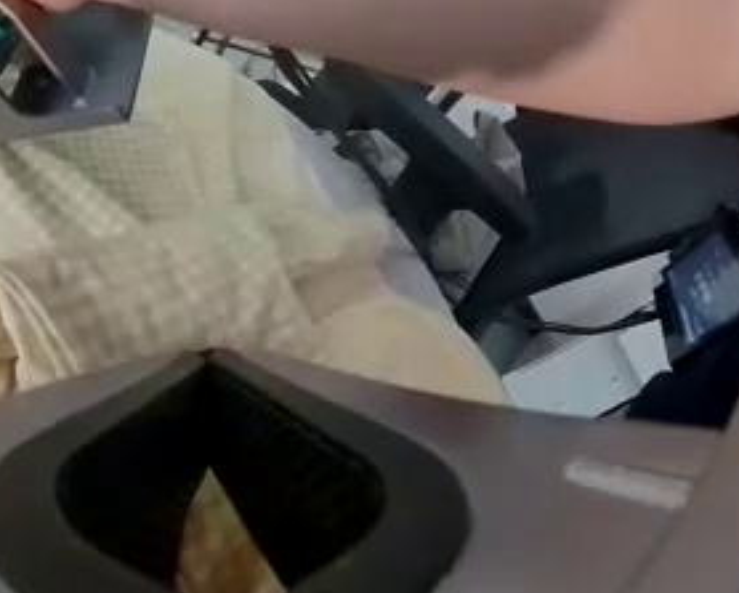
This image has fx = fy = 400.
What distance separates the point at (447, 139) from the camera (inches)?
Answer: 13.0
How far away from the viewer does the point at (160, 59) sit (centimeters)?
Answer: 21.5
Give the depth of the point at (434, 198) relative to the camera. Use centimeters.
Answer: 37.4
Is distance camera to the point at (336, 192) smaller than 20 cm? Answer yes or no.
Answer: No.
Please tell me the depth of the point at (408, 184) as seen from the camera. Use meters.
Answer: 0.376
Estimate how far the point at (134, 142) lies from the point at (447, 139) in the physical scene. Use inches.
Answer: 9.9
